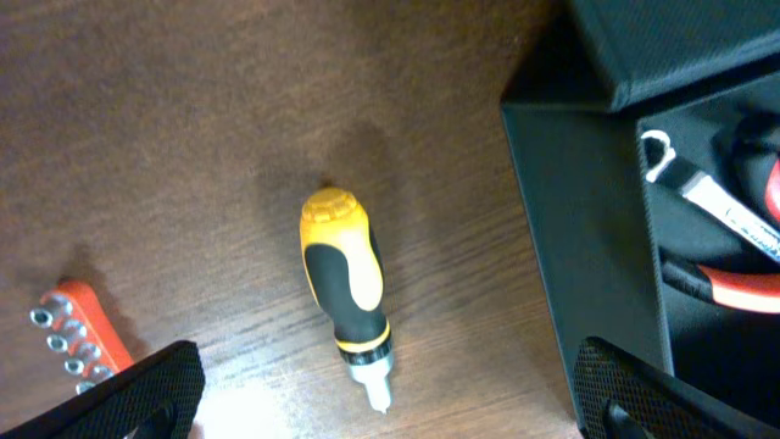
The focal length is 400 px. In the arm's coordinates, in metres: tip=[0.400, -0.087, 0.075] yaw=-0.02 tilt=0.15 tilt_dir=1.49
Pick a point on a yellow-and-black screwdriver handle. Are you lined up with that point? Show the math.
Yellow-and-black screwdriver handle: pixel (343, 262)
Where the gripper would land: (387, 240)
Offset right in the image: about -0.016 m
Offset up in the image: about 0.002 m
Image right, in the arm's axes = (cos(yaw), sin(yaw)) = (cos(-0.02), sin(-0.02)) = (1.000, -0.020)
Image up, in the arm's axes = (-sin(yaw), cos(yaw)) = (0.020, 1.000)
Move = offset right * image right + offset up * image up = -0.016 * (1.000, -0.020) + 0.002 * (0.020, 1.000) = (-0.016, 0.002) m
Goal = tip + move = (0.400, -0.087) + (-0.016, 0.002) = (0.384, -0.085) m
Distance to move = sqrt((-0.016)^2 + 0.002^2) = 0.016 m
Lined up (within 0.02 m)? 0.016 < 0.02, so yes
